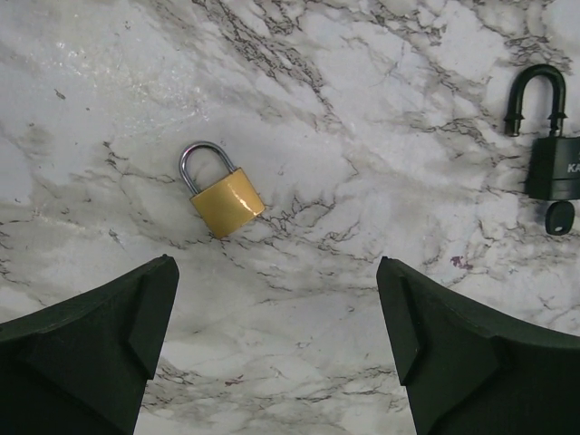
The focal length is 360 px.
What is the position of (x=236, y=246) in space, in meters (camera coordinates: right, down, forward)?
(-0.038, 0.016, 0.238)

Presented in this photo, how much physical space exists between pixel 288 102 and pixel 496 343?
7.48 inches

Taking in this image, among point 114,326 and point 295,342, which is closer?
point 114,326

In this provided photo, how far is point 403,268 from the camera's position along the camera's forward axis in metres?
0.13

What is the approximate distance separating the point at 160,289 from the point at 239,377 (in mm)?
161

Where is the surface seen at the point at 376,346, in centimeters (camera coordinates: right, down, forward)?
(6.9, 10.3, 29.1)

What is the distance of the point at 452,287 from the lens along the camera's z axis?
0.30 m

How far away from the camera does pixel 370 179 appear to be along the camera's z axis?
9.91 inches

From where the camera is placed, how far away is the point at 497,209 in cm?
28.9

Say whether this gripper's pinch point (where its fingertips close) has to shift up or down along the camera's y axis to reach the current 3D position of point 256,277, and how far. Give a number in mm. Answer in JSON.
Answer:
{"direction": "down", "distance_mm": 20}

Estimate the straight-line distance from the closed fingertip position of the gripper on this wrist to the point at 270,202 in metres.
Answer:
0.09

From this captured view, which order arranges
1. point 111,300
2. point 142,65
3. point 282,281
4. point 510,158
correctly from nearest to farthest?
point 111,300, point 142,65, point 282,281, point 510,158

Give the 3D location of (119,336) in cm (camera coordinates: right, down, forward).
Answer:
(-5.0, 3.3, 10.1)

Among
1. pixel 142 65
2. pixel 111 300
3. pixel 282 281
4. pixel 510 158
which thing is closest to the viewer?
pixel 111 300

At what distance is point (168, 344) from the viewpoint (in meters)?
0.24

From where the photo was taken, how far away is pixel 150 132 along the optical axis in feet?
0.68

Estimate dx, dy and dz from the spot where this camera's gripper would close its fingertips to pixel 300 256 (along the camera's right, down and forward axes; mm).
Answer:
(12, 5, 103)

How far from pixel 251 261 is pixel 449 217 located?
159mm

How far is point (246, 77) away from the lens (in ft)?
0.70

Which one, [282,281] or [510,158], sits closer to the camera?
[282,281]

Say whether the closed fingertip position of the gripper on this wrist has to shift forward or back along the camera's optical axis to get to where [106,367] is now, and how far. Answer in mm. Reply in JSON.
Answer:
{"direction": "back", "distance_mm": 56}

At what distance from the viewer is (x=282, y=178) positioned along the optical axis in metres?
0.23

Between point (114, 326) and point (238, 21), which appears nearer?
point (114, 326)

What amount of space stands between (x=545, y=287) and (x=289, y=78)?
29.9 centimetres

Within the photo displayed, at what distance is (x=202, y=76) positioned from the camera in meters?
0.21

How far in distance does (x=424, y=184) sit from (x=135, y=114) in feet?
0.66

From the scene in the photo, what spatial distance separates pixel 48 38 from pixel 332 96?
0.16m
